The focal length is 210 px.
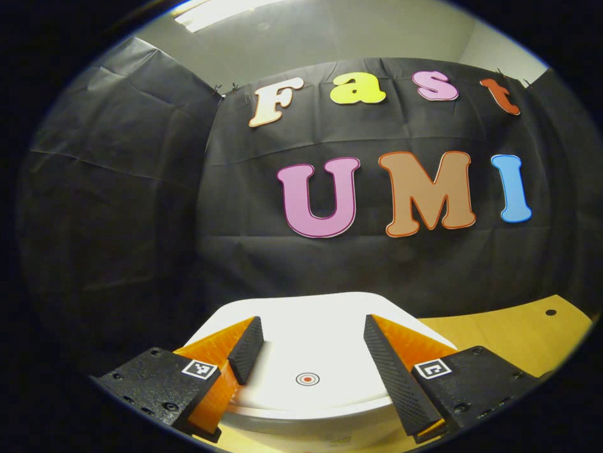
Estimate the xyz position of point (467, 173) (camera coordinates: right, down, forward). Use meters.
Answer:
(0.537, -0.199, 0.476)

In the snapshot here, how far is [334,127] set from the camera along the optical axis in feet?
2.12

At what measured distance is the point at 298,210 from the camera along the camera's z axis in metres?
0.71

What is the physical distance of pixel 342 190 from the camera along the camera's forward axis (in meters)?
0.64

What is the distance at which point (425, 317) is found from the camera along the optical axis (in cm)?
55.5

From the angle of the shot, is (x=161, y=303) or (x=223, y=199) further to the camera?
(x=223, y=199)

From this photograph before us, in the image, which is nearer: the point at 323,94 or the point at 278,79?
the point at 323,94

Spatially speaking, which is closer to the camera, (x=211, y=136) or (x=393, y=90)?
(x=393, y=90)

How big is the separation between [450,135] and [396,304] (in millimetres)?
701

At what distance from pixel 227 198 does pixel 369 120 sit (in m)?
0.67

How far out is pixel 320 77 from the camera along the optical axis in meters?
0.69

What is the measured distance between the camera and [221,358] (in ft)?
0.27

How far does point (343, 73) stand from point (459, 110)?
20.73 inches

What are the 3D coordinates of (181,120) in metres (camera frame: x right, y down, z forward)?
(-0.519, -0.499, 0.633)

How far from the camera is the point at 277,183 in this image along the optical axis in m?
0.74

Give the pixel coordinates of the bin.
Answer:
(317, 429)

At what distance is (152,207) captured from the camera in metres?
0.56

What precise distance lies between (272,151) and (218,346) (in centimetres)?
76.9
